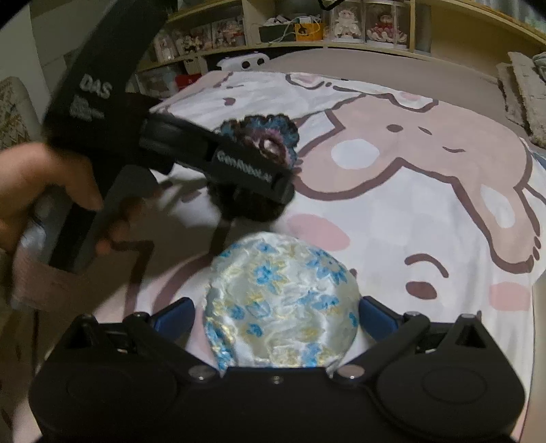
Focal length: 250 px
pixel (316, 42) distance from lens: 79.9 centimetres.
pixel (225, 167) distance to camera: 12.4 centimetres.
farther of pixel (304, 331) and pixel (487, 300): Pixel (487, 300).
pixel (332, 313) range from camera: 11.3 centimetres.
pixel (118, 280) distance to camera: 16.5 centimetres.
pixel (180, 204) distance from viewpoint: 22.0 centimetres.
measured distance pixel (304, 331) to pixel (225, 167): 8.8 centimetres.
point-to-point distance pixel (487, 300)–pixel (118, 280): 27.4 centimetres.
